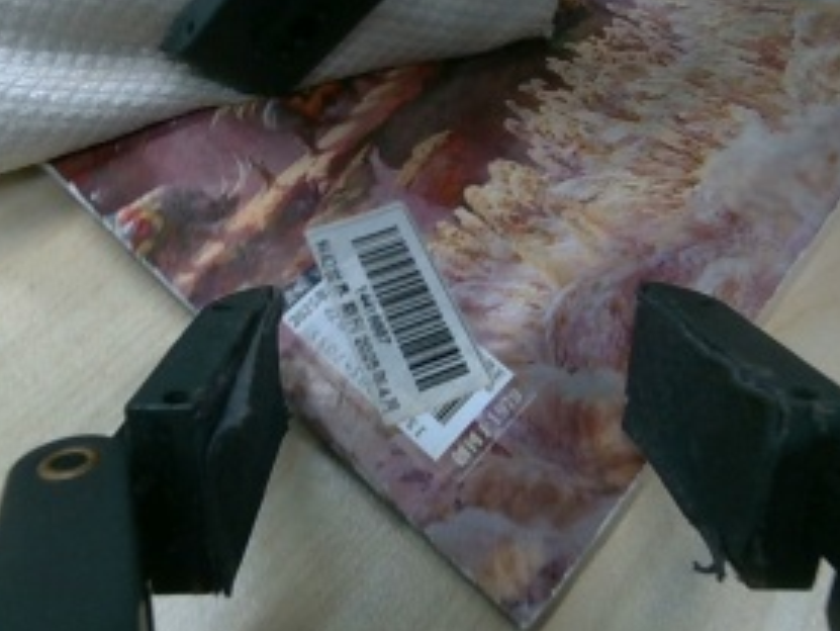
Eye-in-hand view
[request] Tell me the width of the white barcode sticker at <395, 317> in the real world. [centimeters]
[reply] 1.9 centimeters.
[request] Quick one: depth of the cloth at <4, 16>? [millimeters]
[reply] 115 millimeters.
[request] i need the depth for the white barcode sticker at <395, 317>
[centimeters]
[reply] 11.3 centimeters.
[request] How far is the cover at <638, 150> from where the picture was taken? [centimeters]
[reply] 13.2 centimeters.
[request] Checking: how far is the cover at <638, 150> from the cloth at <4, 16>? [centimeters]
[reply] 12.1 centimeters.
